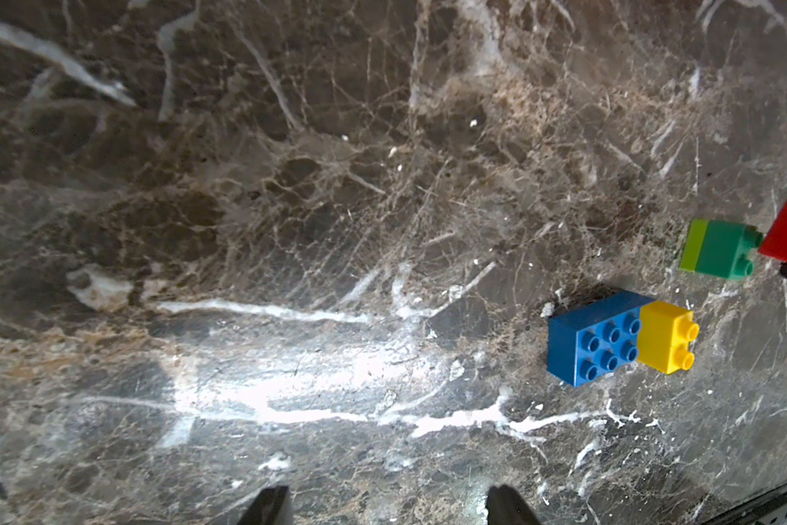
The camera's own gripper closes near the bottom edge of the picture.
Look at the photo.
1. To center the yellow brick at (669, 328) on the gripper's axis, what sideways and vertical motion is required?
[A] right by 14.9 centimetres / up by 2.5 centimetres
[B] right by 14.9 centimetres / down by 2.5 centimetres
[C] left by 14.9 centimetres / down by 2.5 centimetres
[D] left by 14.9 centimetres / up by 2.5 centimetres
[B]
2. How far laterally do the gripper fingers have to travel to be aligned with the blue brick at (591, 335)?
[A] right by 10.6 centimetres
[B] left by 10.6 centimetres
[A]
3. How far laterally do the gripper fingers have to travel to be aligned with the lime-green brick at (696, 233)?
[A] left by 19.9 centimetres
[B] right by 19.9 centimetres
[B]
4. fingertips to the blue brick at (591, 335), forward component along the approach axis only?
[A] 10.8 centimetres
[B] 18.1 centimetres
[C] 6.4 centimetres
[A]
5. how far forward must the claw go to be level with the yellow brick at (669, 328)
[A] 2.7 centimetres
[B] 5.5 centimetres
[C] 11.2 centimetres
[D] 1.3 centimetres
[C]
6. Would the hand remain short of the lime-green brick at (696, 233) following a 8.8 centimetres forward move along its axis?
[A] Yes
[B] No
[A]
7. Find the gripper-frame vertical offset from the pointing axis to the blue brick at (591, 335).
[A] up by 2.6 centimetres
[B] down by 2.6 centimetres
[B]
